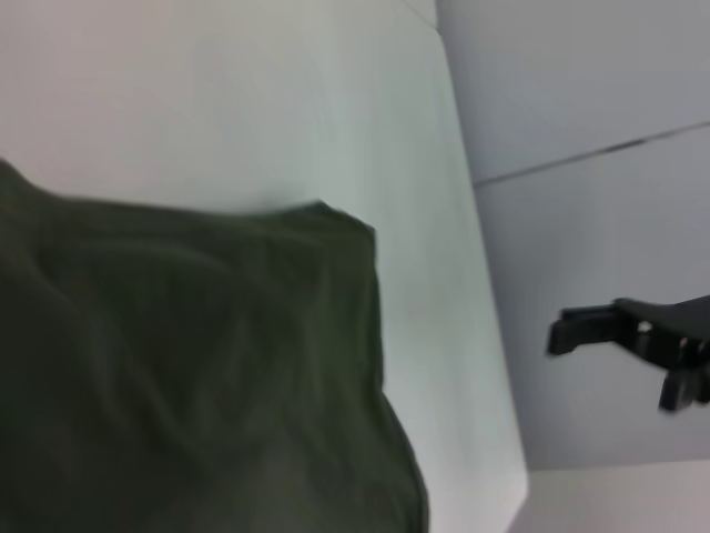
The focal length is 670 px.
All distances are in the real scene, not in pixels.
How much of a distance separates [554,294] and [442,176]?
0.223m

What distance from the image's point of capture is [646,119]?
0.782 m

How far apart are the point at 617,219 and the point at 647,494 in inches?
13.83

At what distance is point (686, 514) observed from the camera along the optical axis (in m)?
0.850

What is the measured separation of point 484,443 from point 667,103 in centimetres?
43.5

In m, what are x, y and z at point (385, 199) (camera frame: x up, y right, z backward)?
(0.062, 0.033, -0.581)

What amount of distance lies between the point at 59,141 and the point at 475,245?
60.5cm

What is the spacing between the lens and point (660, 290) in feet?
2.585

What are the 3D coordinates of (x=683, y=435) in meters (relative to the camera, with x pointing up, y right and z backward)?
(-0.190, 0.390, -0.790)

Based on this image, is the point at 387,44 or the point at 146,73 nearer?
the point at 146,73

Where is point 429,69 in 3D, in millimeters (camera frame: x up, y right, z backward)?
(233, 95, -782)

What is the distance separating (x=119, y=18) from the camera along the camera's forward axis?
1.055 ft

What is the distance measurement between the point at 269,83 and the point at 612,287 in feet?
1.775

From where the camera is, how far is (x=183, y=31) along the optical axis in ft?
1.198

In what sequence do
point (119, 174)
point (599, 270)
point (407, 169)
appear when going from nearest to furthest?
point (119, 174), point (407, 169), point (599, 270)

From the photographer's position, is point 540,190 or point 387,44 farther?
point 540,190

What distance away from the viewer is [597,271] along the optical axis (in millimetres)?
816

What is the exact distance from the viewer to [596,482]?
871mm

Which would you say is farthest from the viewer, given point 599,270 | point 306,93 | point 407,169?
point 599,270

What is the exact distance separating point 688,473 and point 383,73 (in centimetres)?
59.0

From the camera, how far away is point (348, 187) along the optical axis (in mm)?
516

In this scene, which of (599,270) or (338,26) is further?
(599,270)

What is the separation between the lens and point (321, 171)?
0.477 meters
